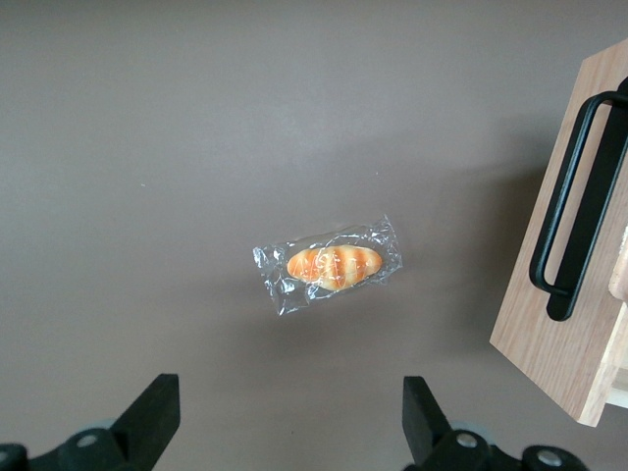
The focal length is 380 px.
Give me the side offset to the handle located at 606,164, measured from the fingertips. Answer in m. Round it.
The side-to-side move that centers the gripper on the handle located at 606,164 is 0.24 m right.
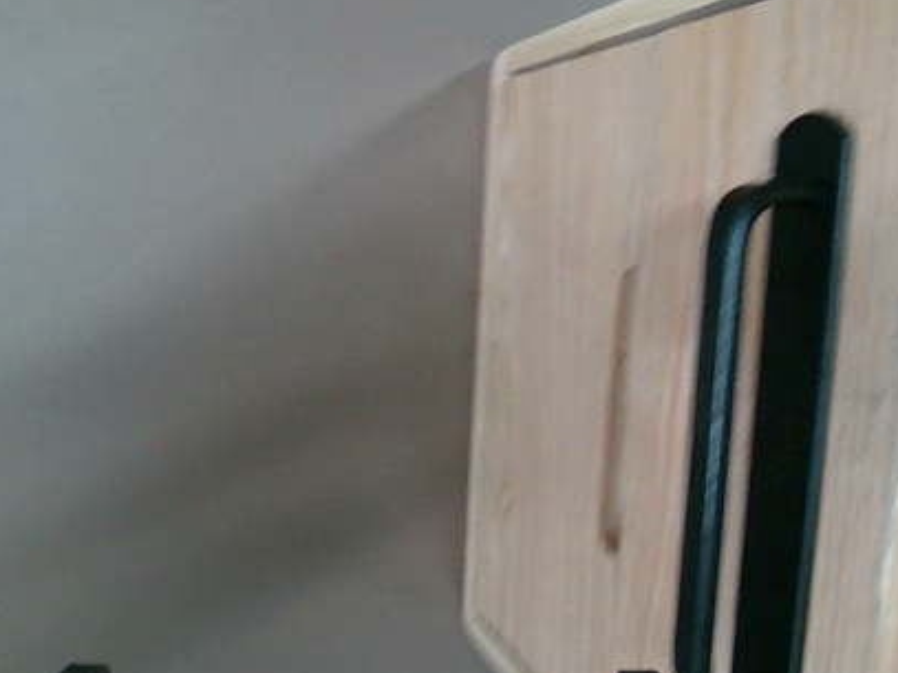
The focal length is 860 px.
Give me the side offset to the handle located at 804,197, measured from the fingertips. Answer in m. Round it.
The side-to-side move that centers the gripper on the handle located at 804,197 is 0.11 m right.
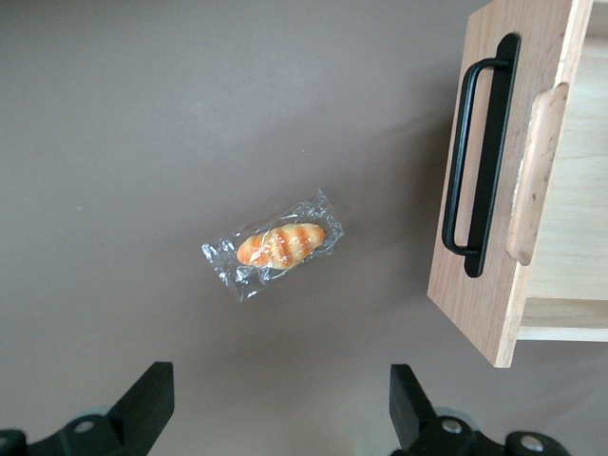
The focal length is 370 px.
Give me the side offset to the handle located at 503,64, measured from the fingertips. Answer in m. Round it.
The side-to-side move that centers the gripper on the handle located at 503,64 is 0.17 m right.
